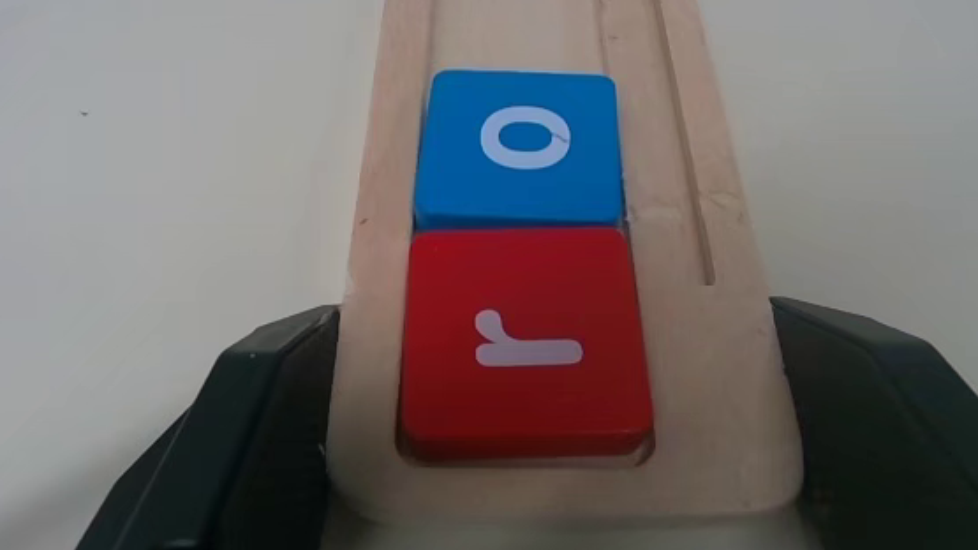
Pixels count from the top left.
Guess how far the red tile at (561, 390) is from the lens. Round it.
~8 cm
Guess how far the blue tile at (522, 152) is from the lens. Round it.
~10 cm
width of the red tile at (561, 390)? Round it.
~3 cm
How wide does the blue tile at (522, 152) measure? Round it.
~3 cm
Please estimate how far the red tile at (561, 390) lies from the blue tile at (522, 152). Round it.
~4 cm
